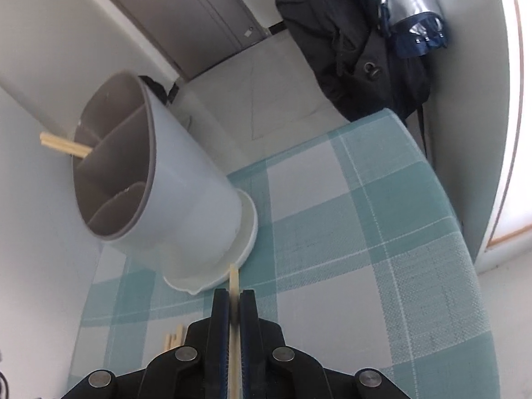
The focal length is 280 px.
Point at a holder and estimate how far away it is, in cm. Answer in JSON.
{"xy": [154, 192], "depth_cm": 16.9}
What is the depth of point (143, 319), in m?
0.275
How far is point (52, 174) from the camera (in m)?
1.031
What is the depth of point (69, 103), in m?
1.206
